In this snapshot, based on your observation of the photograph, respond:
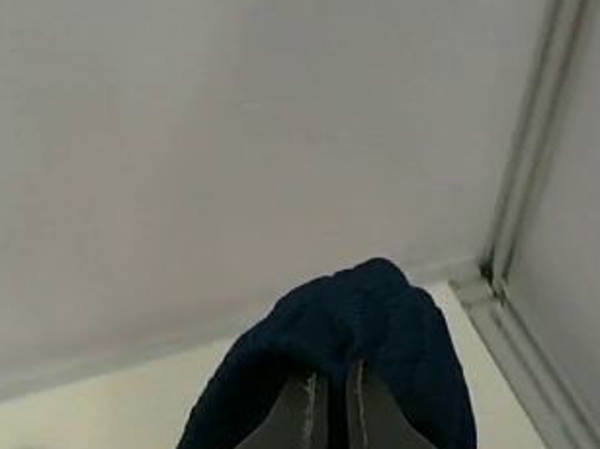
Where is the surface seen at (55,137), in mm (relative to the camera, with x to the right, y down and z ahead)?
(-182, -64, 588)

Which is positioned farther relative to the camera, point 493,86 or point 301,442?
point 493,86

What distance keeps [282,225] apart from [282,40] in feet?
0.649

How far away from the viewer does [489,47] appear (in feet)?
2.183

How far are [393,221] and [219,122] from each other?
236mm

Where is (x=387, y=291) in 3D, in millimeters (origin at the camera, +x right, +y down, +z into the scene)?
(17, 13, 150)

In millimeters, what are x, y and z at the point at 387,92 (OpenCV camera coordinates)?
(76, -112, 664)

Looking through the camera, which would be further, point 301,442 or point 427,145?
point 427,145

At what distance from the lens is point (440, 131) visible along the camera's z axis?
2.350 feet

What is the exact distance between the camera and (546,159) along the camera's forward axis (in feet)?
2.445

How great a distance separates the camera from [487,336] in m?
0.804

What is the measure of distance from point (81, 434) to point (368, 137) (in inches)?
14.97

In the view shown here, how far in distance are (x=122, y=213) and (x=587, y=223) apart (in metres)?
0.420

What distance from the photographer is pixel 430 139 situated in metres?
0.719

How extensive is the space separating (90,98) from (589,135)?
0.420 meters

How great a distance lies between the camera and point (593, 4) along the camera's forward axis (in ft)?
2.067

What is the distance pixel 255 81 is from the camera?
611 millimetres

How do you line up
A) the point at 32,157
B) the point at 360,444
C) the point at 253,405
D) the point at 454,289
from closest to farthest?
the point at 360,444
the point at 253,405
the point at 32,157
the point at 454,289

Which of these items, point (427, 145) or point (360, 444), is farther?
point (427, 145)

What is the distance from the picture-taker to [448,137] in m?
0.723

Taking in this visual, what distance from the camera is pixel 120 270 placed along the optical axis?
2.306ft

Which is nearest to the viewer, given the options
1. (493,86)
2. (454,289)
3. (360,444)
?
(360,444)

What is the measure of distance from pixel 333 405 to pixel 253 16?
48.4cm
